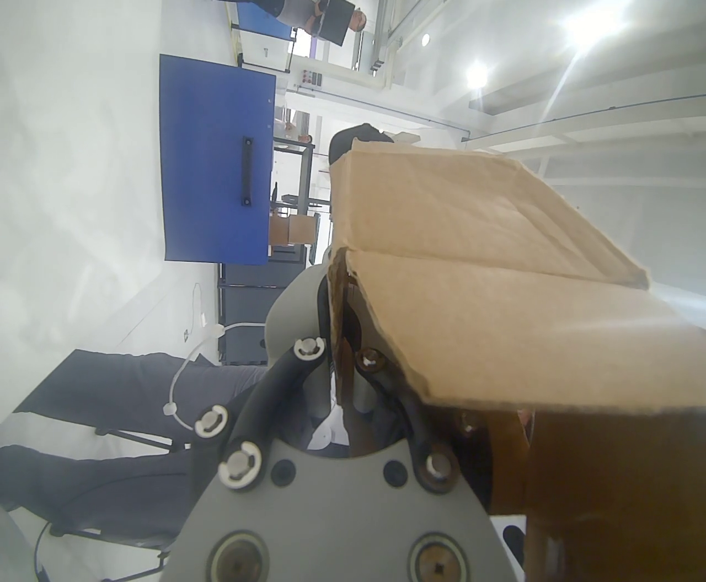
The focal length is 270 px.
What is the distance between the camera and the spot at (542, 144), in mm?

Depth: 4399 millimeters.

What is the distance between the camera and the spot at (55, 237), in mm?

The depth is 210 millimeters.

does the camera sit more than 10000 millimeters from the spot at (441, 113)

No.

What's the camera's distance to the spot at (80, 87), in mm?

Estimated at 219 millimeters.

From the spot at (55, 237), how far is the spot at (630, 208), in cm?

It comes to 559.7 centimeters.

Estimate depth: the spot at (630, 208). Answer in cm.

Close to 349.3 centimeters.

